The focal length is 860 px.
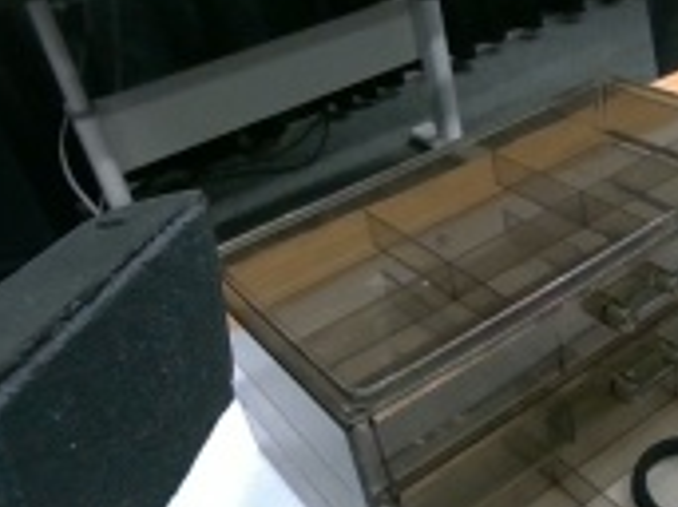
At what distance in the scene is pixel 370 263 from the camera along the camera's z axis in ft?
1.272

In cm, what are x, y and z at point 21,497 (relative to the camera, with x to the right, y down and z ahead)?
(-2.2, 1.7, 6.7)

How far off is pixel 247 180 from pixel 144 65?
13.39 inches

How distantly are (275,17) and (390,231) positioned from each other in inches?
76.56

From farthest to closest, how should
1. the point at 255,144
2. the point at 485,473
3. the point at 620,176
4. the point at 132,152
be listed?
the point at 255,144, the point at 132,152, the point at 620,176, the point at 485,473

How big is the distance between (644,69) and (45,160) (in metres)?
1.468

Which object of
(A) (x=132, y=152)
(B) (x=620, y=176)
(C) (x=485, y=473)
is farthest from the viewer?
(A) (x=132, y=152)

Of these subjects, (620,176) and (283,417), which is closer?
(283,417)

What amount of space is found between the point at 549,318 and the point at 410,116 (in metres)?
2.071

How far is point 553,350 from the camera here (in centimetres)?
29.2

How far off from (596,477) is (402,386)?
0.120 m

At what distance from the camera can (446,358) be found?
0.269 m

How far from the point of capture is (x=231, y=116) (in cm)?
188.0

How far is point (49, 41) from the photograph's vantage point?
1607 mm

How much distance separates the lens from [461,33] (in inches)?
99.72

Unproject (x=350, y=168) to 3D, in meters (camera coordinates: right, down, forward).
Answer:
(0.037, -0.204, 2.125)

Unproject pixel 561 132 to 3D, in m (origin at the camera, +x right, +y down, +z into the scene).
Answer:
(0.109, -0.060, 0.415)

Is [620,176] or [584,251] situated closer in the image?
[584,251]

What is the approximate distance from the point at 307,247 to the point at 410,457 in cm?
12.9

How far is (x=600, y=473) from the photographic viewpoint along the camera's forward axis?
33.4 cm

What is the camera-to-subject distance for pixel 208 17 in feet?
6.989

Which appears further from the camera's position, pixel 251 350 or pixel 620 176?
pixel 620 176

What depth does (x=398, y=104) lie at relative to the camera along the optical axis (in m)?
2.406
